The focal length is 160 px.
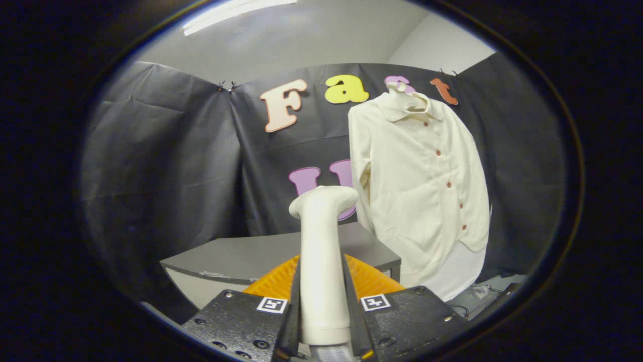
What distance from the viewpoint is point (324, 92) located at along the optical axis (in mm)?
757

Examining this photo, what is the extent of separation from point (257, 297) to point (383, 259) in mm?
194

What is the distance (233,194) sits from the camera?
638mm

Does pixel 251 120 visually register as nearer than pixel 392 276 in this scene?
No

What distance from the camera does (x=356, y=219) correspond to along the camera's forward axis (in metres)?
0.724

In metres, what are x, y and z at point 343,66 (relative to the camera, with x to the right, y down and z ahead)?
(0.117, -0.883, 0.767)

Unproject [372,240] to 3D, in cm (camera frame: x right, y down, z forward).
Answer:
(9.6, 12.3, 30.7)

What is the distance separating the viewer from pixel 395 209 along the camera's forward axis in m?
0.349

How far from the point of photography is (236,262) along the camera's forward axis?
274mm

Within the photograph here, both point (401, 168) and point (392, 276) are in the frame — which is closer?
point (392, 276)

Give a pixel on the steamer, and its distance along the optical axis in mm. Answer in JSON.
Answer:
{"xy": [322, 261], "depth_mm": 112}

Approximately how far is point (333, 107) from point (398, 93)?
0.404 m

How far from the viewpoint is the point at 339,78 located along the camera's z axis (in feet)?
2.495

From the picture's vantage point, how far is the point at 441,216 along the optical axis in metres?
0.340

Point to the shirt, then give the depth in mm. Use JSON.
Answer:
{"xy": [419, 186], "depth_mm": 356}

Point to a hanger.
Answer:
(402, 93)

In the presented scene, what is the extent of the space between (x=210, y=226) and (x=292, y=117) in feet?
2.235

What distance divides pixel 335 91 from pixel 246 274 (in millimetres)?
963

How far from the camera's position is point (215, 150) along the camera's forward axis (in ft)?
2.020

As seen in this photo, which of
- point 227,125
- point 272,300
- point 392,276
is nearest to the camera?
point 272,300
